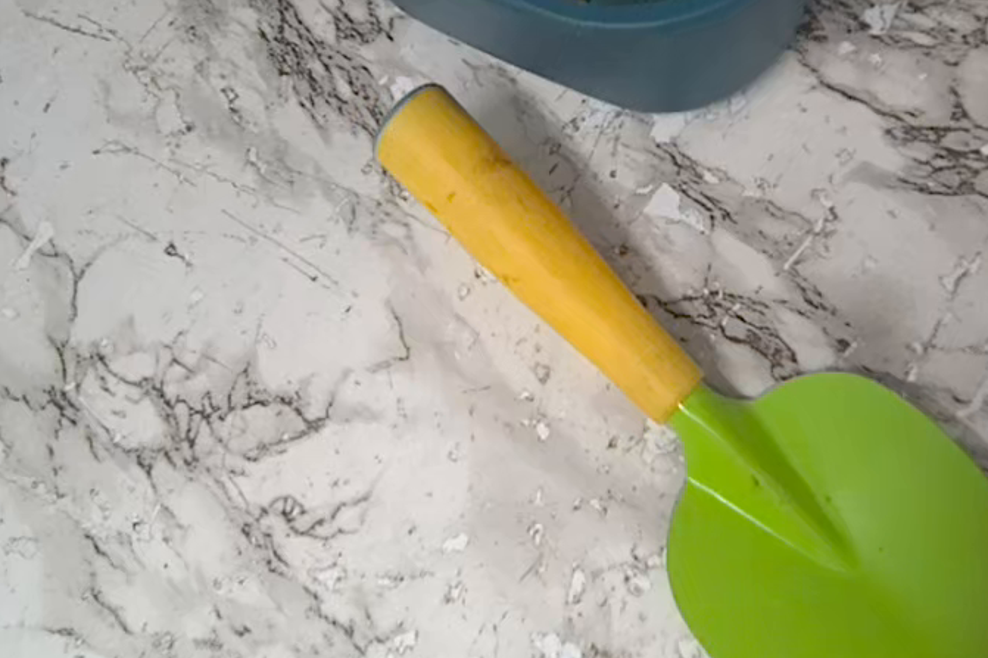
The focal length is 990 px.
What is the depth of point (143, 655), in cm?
25.4
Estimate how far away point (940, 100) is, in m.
0.27
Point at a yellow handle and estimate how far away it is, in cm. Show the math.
Pixel: (442, 153)
Endpoints: (395, 109), (682, 401)
Size in the image = sqrt((682 - 395)^2 + (401 - 109)^2) = 409 px
Actual size ≈ 9.8 cm
Depth = focal length * actual size / size in the image = 990 * 9.8 / 409 = 23.7 cm
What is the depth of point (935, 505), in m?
0.23
